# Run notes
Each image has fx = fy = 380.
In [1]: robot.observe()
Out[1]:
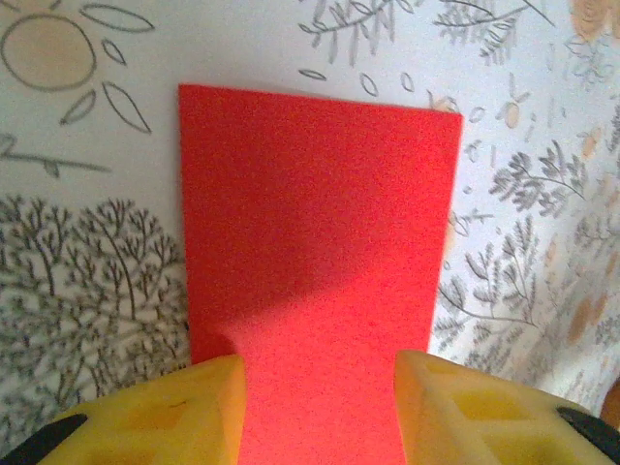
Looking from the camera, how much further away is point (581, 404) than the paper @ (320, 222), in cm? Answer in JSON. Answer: {"value_cm": 24.9}
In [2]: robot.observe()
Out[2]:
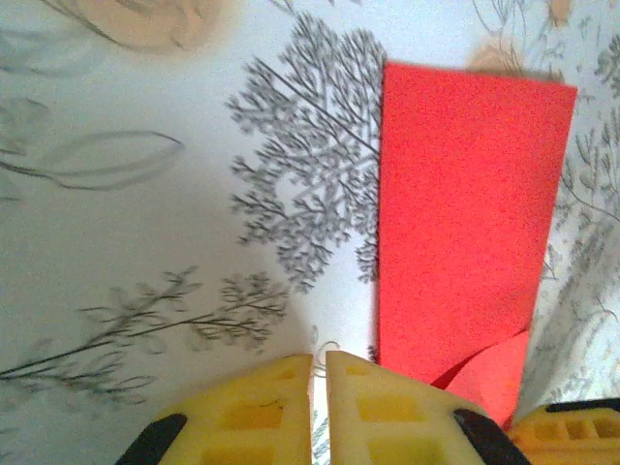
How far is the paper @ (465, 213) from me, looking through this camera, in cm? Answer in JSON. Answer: {"value_cm": 12.2}
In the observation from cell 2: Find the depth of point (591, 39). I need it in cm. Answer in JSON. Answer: {"value_cm": 15.3}
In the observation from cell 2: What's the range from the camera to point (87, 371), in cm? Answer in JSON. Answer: {"value_cm": 6.4}
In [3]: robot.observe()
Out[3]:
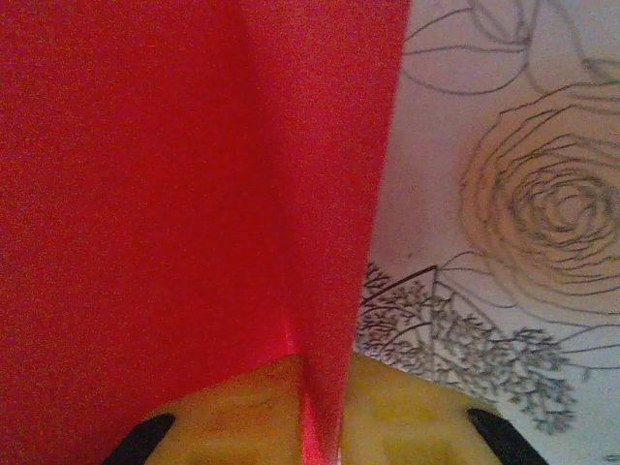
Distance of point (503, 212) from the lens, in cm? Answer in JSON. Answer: {"value_cm": 7.0}
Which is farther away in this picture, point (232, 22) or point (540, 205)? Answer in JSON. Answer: {"value": "point (232, 22)"}
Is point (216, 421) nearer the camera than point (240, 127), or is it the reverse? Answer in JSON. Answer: {"value": "point (216, 421)"}
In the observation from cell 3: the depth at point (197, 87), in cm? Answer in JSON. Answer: {"value_cm": 9.1}
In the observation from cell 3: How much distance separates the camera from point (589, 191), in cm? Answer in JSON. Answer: {"value_cm": 6.0}
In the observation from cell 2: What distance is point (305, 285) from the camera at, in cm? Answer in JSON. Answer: {"value_cm": 9.0}
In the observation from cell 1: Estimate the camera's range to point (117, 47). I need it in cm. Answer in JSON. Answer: {"value_cm": 6.5}
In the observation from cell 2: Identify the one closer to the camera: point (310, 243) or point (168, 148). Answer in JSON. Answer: {"value": "point (168, 148)"}
